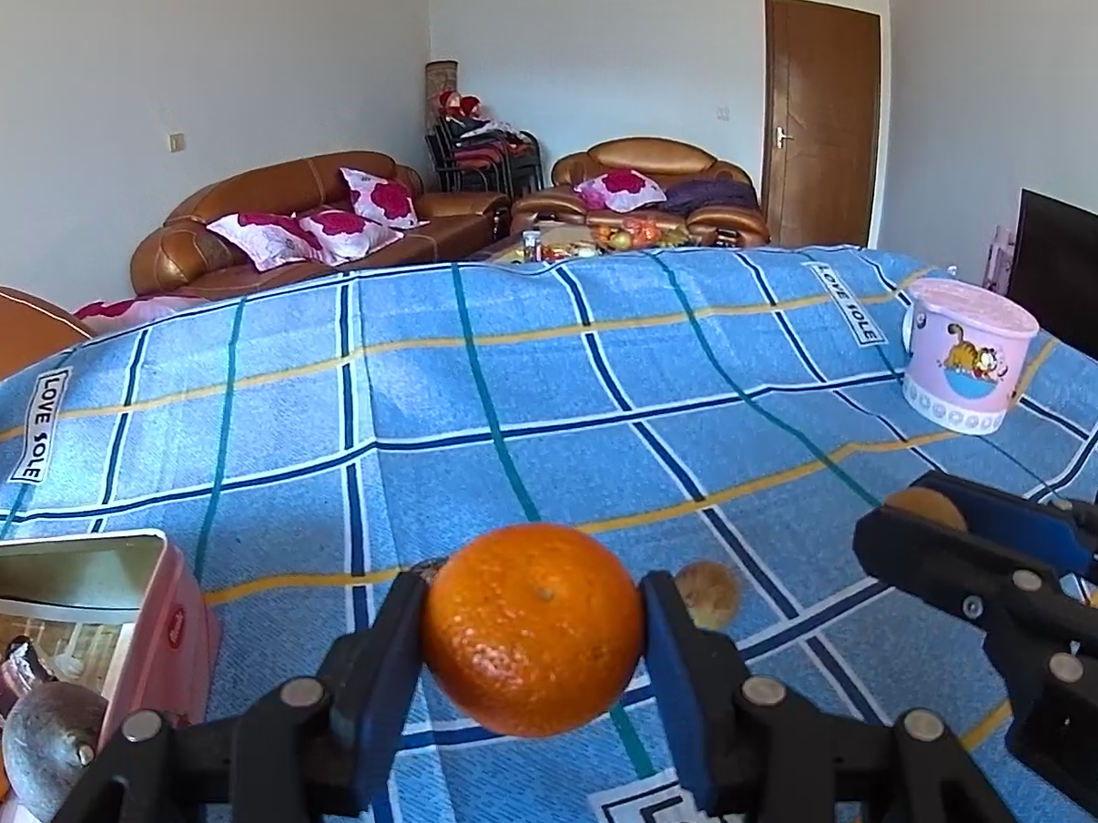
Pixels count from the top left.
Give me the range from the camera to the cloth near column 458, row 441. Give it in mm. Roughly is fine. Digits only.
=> 285
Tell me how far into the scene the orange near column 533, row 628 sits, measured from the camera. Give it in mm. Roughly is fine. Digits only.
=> 98
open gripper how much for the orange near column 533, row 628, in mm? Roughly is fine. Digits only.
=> 44
